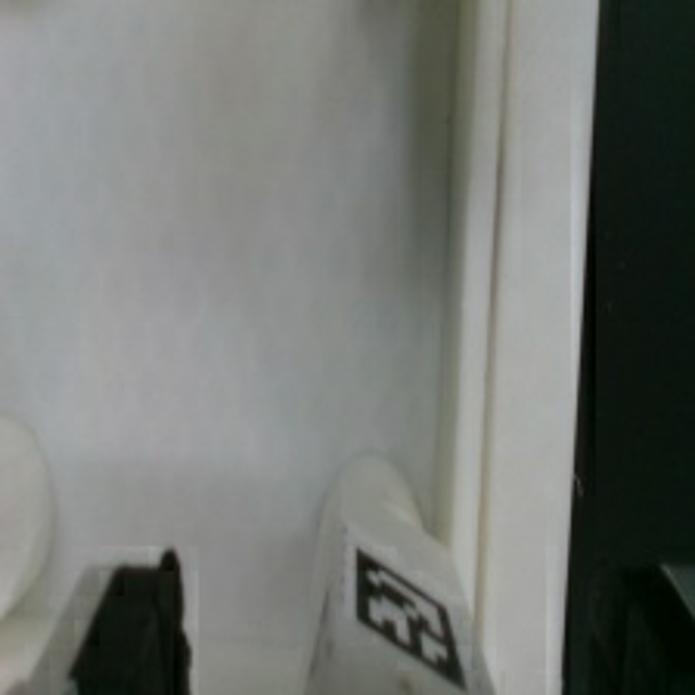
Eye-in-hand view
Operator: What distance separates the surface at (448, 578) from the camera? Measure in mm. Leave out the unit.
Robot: 110
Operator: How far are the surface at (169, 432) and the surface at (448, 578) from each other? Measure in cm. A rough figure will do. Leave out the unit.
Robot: 9
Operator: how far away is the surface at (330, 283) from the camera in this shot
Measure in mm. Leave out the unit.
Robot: 146
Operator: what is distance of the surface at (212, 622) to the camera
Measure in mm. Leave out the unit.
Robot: 153
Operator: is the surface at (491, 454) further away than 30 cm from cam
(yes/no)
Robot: no
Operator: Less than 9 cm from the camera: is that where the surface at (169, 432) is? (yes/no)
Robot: no
